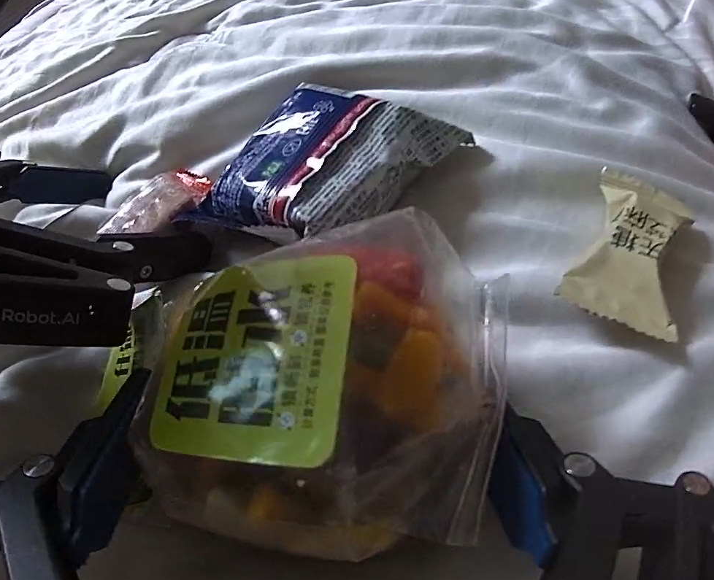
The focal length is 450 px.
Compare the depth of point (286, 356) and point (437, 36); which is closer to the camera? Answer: Point (286, 356)
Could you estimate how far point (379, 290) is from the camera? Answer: Around 7.7cm
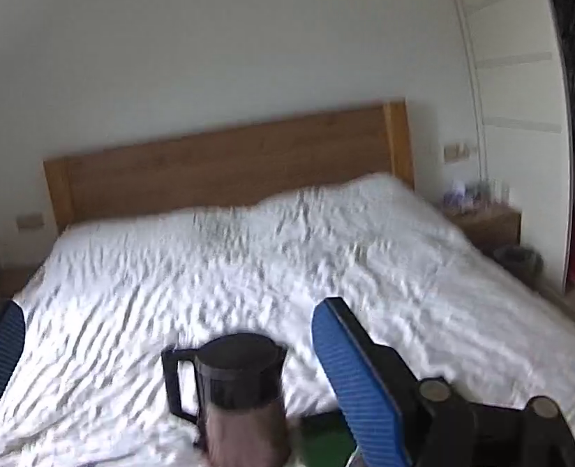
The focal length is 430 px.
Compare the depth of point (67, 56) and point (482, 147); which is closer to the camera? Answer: Point (67, 56)
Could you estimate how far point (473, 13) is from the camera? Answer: Around 191.7cm
